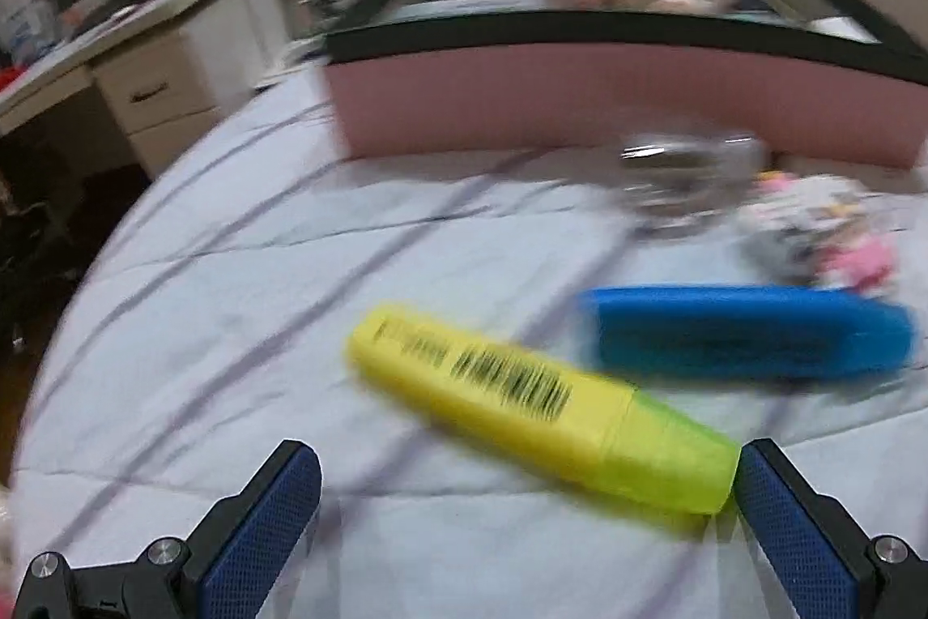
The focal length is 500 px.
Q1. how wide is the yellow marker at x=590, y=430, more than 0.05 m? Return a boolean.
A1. False

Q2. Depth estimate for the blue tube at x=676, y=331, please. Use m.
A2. Estimated at 0.12 m.

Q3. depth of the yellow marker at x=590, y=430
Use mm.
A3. That's 106 mm.

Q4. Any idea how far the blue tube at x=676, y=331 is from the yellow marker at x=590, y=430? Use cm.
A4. Around 4 cm, point to point.

